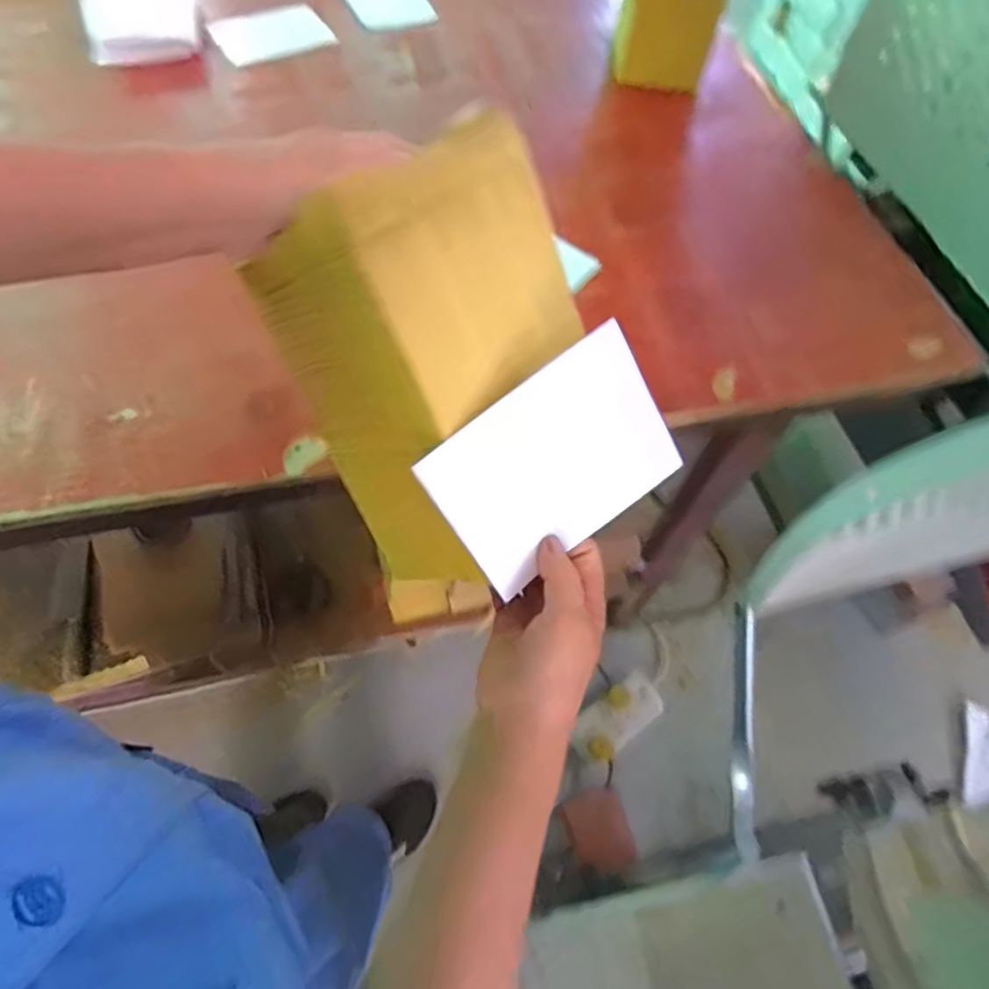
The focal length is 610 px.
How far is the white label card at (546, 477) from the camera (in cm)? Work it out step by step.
Edge pixels: (451, 530), (646, 384)
True size ≈ 15.0 cm
Size in the image = sqrt((646 - 451)^2 + (530 - 384)^2) = 244 px
Distance from the camera = focal length * true size / size in the image = 610 * 15.0 / 244 = 37.5 cm
